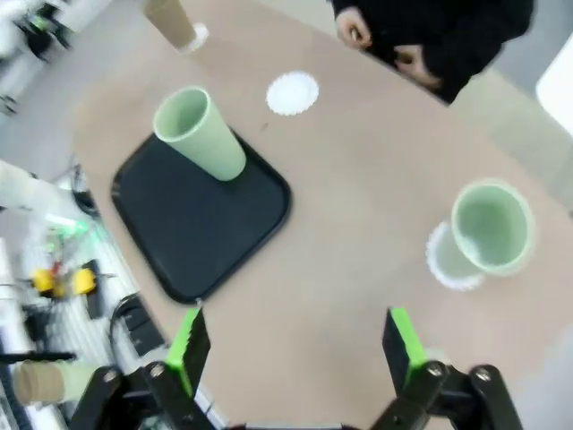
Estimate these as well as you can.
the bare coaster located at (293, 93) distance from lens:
558mm
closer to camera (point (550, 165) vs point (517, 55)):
Point (550, 165)
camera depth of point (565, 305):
347mm
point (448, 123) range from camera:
469mm
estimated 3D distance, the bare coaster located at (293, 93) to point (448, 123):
277mm
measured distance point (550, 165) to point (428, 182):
1302mm
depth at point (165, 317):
495mm
